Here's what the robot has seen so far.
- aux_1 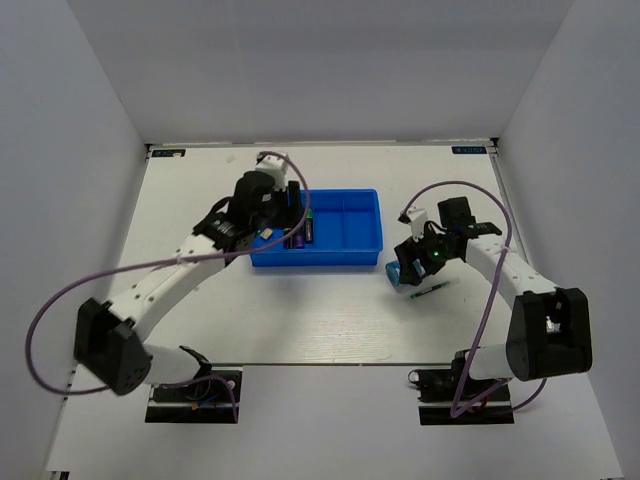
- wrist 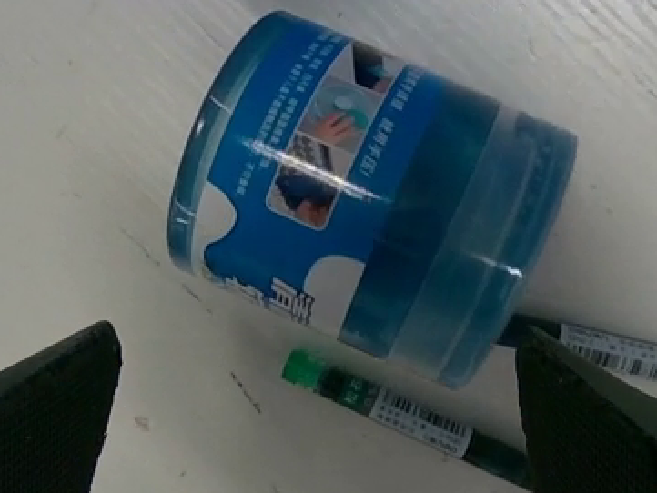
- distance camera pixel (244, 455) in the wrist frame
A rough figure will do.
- 0.23 metres
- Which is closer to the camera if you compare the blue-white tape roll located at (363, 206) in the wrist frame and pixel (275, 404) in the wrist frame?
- the blue-white tape roll located at (363, 206) in the wrist frame
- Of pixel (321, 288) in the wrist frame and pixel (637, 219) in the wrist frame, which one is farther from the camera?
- pixel (637, 219) in the wrist frame
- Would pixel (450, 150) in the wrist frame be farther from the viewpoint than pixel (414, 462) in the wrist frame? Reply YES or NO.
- NO
